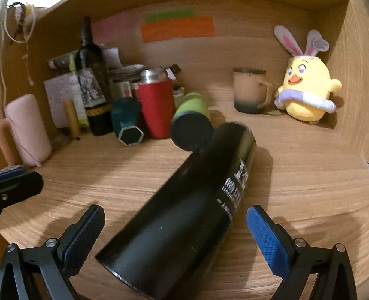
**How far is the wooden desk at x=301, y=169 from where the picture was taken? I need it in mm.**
That's 201 millimeters.

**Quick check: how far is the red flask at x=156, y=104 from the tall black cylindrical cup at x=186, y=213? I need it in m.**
I get 0.225 meters.

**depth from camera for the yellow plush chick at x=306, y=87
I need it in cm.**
It's roughly 29.2 centimeters from the lens.

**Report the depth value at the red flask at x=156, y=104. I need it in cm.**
Roughly 28.0 centimeters.

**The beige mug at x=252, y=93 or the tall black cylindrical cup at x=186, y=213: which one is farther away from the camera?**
The beige mug is the farther one.

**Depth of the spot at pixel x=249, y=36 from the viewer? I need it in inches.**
Close to 14.7 inches.

